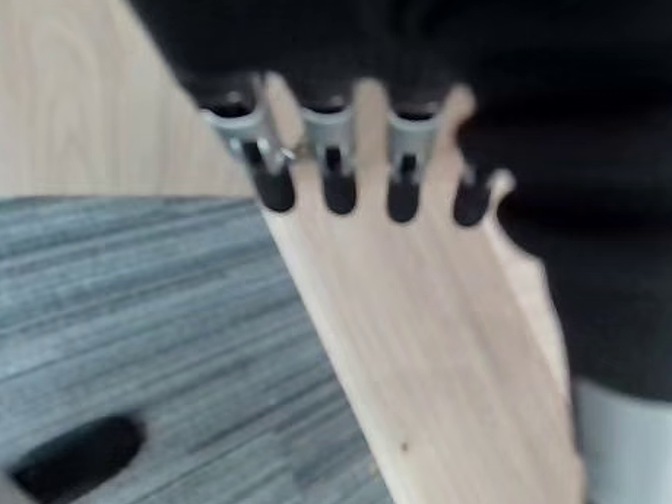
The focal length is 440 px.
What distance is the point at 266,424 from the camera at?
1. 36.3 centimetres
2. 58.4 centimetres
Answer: 2
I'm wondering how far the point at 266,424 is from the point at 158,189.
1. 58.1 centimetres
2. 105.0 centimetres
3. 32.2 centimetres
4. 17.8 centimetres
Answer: 3
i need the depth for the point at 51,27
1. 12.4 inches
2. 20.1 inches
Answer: 1
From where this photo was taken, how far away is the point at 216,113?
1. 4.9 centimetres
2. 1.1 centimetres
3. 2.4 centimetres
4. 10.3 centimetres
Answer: 4
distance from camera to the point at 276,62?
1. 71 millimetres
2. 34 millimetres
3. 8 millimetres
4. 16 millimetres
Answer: 1
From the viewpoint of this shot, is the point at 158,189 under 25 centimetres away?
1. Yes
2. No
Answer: 2
